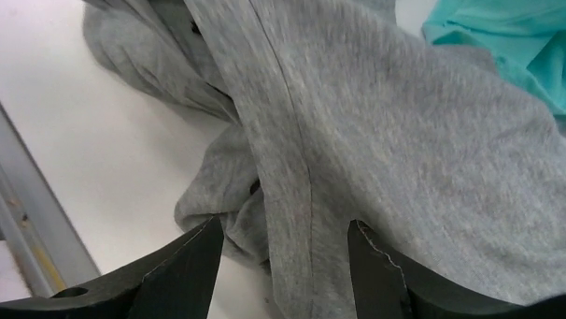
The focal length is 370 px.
Input: How big is the sideways gap from the hand to the teal garment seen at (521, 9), and which way?
Output: Right: 173 millimeters
Input: How far ahead, along the approach direction, is the teal garment from the gripper fingers?
Output: ~197 millimeters
